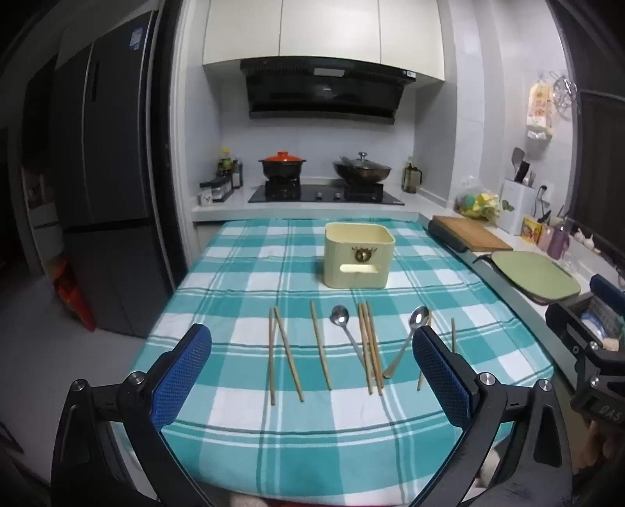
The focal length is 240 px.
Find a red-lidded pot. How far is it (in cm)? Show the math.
Location: (283, 164)
Opposite edges: (262, 165), (302, 165)
Size in the image = 302 - 262 = 40 px
Actual size: about 20.0 cm
Depth = focal length * actual size / size in the image = 240 * 20.0 / 40 = 120.0 cm
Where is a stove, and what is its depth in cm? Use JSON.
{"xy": [276, 190], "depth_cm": 116.3}
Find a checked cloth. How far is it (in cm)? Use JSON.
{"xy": [346, 446], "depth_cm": 24.0}
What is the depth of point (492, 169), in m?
0.903
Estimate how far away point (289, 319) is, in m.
0.477
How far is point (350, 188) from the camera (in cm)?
122.2
